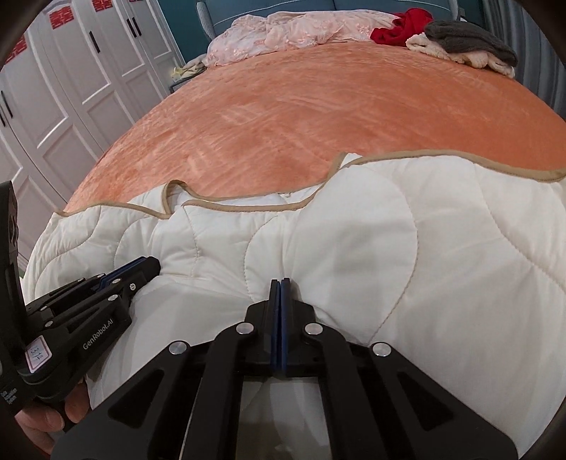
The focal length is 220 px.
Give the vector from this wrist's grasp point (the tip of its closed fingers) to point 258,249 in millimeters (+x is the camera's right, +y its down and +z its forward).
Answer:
(-16, -25, 4)

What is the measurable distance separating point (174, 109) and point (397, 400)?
72.9 centimetres

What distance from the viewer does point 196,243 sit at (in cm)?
14.6

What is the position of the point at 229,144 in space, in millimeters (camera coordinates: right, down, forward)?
(-70, -113, 265)

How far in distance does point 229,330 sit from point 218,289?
57mm

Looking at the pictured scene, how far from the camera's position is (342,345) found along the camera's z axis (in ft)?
0.211

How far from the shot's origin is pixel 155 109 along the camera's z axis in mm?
667

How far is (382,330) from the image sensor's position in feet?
0.247

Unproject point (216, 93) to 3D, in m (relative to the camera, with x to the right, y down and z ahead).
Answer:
(-0.181, -0.371, 0.490)

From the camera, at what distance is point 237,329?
2.89 inches

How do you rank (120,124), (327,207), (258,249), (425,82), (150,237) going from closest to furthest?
(327,207), (258,249), (150,237), (425,82), (120,124)

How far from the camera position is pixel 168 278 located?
0.466ft

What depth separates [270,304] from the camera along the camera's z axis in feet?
0.306

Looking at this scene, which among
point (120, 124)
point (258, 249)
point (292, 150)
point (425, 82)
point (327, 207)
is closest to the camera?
point (327, 207)

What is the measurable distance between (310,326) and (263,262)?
5.9cm

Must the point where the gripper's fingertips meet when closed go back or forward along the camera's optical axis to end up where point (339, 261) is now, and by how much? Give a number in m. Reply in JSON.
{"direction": "back", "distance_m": 0.033}

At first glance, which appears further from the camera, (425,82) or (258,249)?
(425,82)

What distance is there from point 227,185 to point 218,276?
109 millimetres

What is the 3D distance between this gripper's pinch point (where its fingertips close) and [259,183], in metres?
0.107

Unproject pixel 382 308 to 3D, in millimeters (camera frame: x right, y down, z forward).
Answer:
(40, 32, 78)

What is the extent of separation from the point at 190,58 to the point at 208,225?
82.47 inches

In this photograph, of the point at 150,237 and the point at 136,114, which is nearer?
the point at 150,237

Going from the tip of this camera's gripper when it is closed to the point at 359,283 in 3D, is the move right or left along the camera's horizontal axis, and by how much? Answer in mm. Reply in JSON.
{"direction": "right", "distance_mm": 32}

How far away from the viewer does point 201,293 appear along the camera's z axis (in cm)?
12.2

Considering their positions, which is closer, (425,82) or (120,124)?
(425,82)

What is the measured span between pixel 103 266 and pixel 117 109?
150.0 centimetres

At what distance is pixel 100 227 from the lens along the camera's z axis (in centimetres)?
15.6
